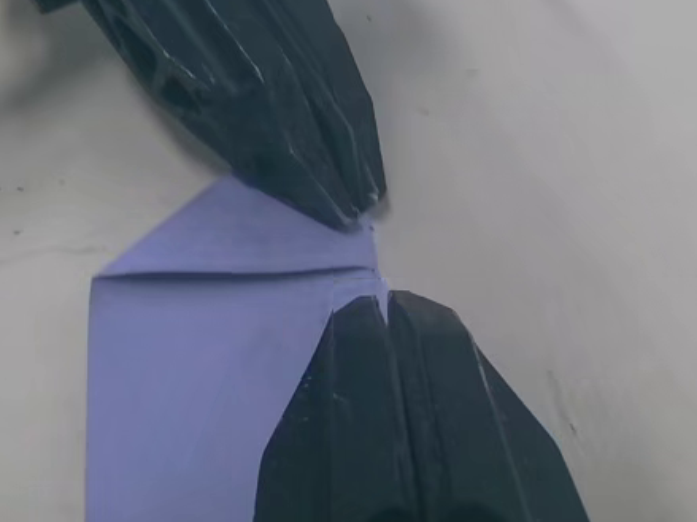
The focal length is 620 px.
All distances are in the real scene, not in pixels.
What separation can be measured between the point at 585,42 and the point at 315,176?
7.3 cm

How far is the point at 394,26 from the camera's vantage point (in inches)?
5.30

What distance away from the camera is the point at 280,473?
0.203 ft

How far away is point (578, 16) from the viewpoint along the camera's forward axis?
13.8 centimetres

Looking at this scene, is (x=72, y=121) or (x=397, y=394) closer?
(x=397, y=394)

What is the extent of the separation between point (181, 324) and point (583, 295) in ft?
0.23

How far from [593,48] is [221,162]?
83 millimetres

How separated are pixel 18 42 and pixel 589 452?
139mm

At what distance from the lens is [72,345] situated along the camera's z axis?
4.21 inches

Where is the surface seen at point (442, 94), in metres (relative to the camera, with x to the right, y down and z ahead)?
(0.019, -0.034, 0.126)

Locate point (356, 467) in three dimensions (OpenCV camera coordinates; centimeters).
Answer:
(0.1, 2.0, 6.2)

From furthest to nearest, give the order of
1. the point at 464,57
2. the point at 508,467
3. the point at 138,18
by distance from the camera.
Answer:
the point at 464,57
the point at 138,18
the point at 508,467

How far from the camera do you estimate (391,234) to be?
0.368ft

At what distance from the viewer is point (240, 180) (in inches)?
4.46

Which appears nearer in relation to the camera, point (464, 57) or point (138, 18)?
point (138, 18)

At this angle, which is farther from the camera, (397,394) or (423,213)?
(423,213)

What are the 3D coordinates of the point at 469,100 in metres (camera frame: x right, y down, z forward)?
(0.024, -0.032, 0.126)

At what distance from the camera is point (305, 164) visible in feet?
0.33

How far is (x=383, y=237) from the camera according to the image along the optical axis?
0.367 feet

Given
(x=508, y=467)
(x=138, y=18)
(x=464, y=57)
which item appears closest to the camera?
(x=508, y=467)

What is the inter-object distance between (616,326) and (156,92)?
3.37 inches

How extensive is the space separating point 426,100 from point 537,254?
3.9 centimetres

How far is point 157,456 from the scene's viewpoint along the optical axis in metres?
0.10
